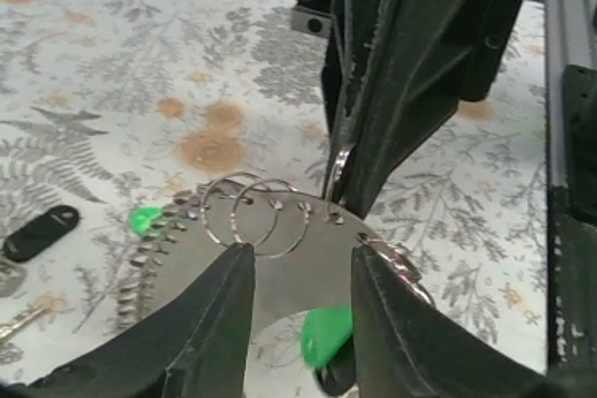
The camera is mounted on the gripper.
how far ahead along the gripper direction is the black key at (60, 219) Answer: About 137 mm.
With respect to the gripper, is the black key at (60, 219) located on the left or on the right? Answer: Left.
